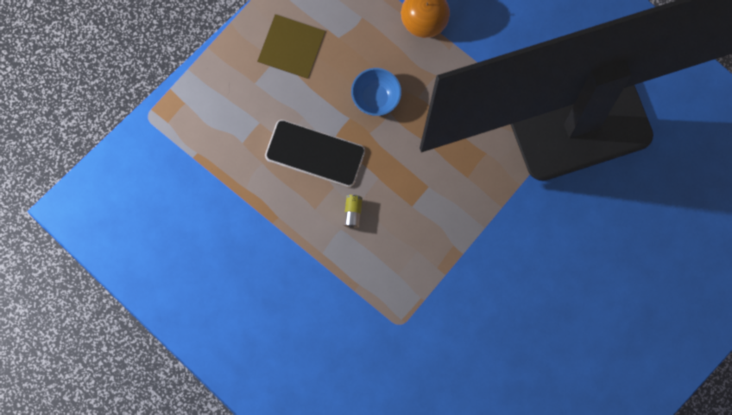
Give the depth of the battery at [352, 211] relative to the camera. About 2.62 meters
What is the depth value of pixel [445, 57]? About 2.72 meters
what's the real distance the bowl at [375, 92] to the monitor at [577, 86] About 0.37 meters
How far away from the viewer does the monitor at [577, 86] sit? About 2.49 meters
Pixel [100, 396] is how far from the battery at [352, 211]? About 0.90 meters
Say the depth of the tile at [291, 46]. About 2.71 meters
How far does the bowl at [375, 92] lie from the point of view of this shot? About 2.69 meters
Any idea how far the tile at [291, 46] is from pixel [557, 138]? About 0.47 meters
